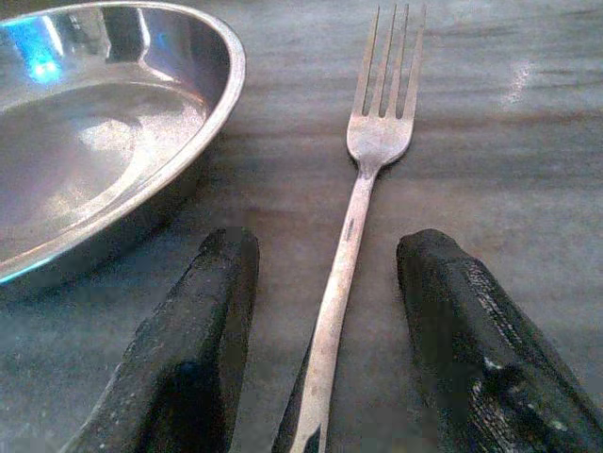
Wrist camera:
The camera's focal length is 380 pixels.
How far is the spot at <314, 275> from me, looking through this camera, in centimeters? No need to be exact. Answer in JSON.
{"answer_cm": 10}
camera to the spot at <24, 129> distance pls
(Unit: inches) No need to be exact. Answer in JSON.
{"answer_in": 6}
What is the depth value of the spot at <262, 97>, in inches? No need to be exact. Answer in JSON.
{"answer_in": 6}
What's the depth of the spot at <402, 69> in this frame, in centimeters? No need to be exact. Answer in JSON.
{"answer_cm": 16}
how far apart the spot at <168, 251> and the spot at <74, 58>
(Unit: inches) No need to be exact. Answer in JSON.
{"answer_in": 4}
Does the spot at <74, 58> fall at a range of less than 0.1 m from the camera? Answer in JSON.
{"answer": false}
